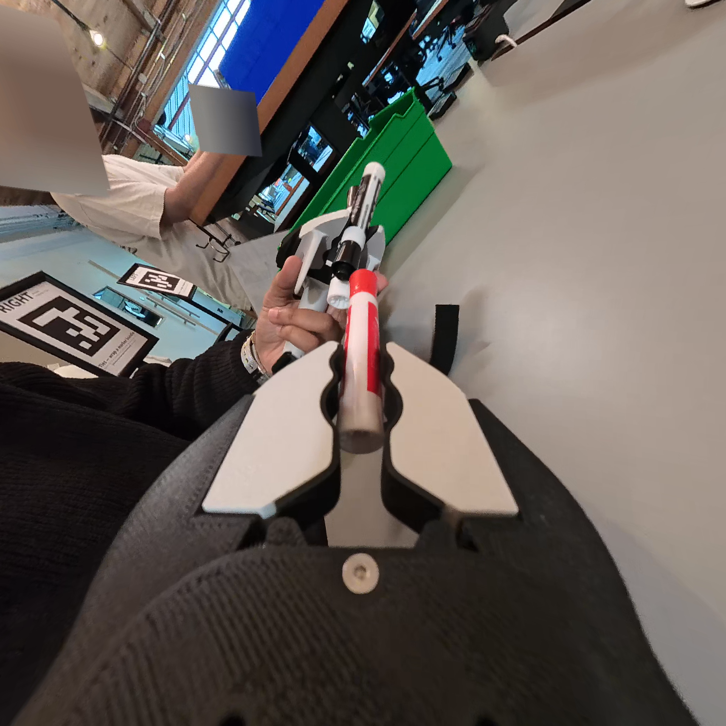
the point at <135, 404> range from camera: 35.6 cm.
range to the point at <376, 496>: 21.6 cm.
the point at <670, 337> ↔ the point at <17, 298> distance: 111.3 cm.
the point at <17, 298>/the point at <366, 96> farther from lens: The point at <366, 96>.
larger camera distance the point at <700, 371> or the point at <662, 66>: The point at <662, 66>.
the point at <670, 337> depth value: 13.5 cm.
